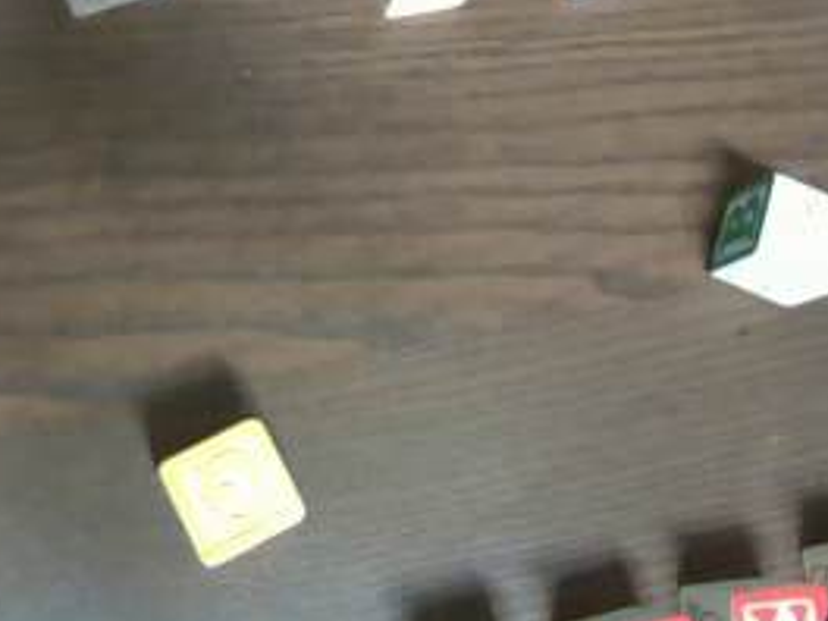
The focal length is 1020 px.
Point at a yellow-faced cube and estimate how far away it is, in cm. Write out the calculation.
Position in the image: (227, 484)
Edge pixels: (180, 519), (284, 467)
Span in the image = √((284 − 180)² + (519 − 467)²) = 116 px
Real span ≈ 3.0 cm
Distance = focal length × real span ÷ span in the image = 1020 × 3.0 ÷ 116 = 26.4 cm
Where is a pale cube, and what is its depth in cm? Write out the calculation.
Position in the image: (791, 224)
Edge pixels: (764, 295), (810, 188)
Span in the image = √((810 − 764)² + (295 − 188)²) = 116 px
Real span ≈ 3.6 cm
Distance = focal length × real span ÷ span in the image = 1020 × 3.6 ÷ 116 = 31.7 cm
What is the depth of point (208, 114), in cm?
32.2
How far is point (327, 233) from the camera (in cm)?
32.0
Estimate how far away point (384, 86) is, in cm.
33.4
